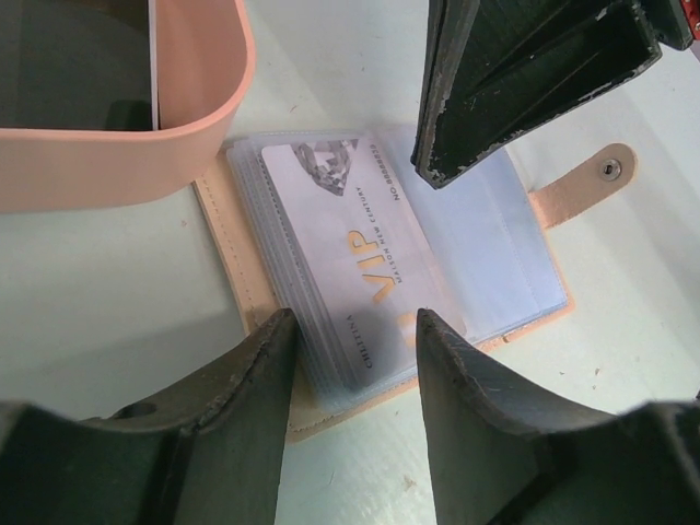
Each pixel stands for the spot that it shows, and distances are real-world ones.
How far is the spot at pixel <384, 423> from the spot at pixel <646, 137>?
I'd say 30 centimeters.
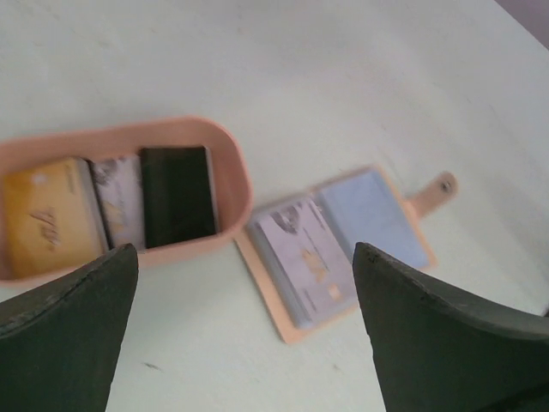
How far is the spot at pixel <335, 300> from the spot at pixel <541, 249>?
I'd say 23 centimeters.
